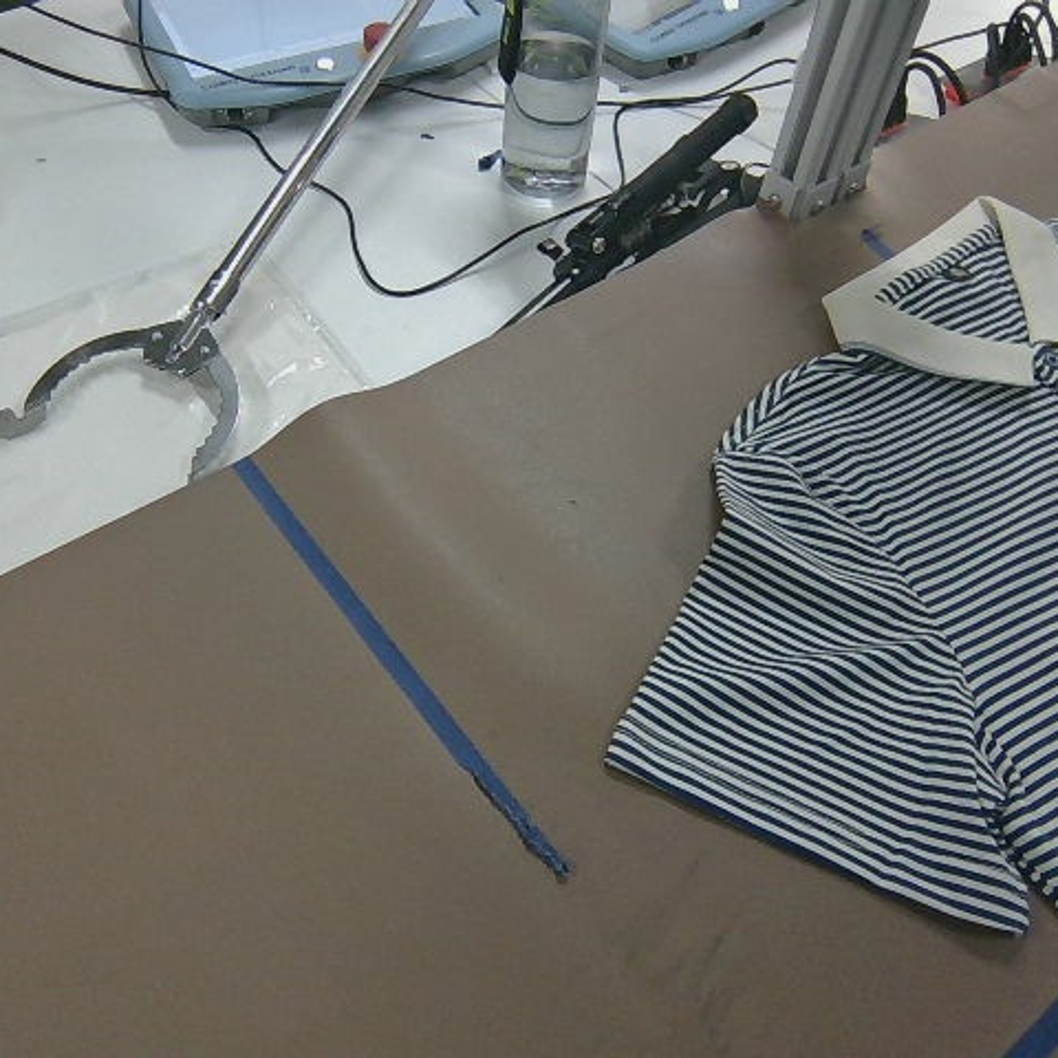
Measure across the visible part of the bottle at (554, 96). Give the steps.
Actual span ≈ 6.8 cm
Edges: (506, 91), (596, 101)
Span in the image = √((596 - 506)² + (101 - 91)²) = 91 px
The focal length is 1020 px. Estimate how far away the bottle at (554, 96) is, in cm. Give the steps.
Distance = focal length · actual span / span in the image = 1020 · 6.8 / 91 = 76.2 cm
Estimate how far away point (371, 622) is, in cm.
46.2
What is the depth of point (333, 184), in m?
0.823
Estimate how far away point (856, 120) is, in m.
0.590
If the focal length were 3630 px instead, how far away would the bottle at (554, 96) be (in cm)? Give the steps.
Distance = focal length · actual span / span in the image = 3630 · 6.8 / 91 = 271.3 cm
